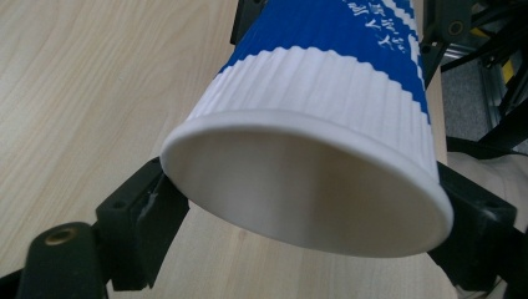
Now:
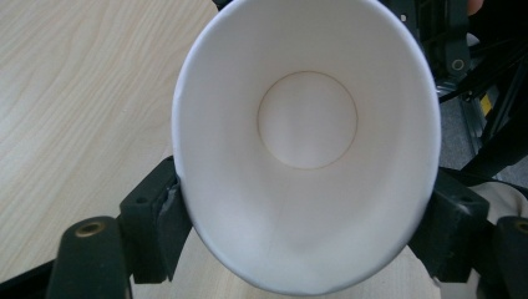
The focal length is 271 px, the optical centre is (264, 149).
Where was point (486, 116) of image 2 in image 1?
[507, 83]
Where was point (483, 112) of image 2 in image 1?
[504, 79]
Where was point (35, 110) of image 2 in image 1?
[26, 78]
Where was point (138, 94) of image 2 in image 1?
[135, 60]
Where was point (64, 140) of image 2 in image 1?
[58, 110]
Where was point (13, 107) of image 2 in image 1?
[2, 75]
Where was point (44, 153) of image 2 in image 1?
[38, 125]
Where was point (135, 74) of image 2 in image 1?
[131, 37]
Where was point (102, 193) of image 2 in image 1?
[101, 167]
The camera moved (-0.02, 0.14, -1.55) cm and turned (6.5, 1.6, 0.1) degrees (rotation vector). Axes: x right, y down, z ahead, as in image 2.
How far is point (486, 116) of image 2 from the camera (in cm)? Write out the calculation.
Match in image 1: (507, 83)
Lens distortion: small
Without the rotation = (507, 83) rotated by (-6.5, -1.6, -0.1) degrees = (489, 116)
Disparity in x = 489 − 486 = 3 px, too small to triangulate
Depth ≈ 127.2 cm
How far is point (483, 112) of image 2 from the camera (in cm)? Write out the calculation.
Match in image 1: (504, 79)
Lens distortion: small
Without the rotation = (504, 79) rotated by (-6.5, -1.6, -0.1) degrees = (486, 112)
Disparity in x = 486 − 483 = 3 px, too small to triangulate
Depth ≈ 131.5 cm
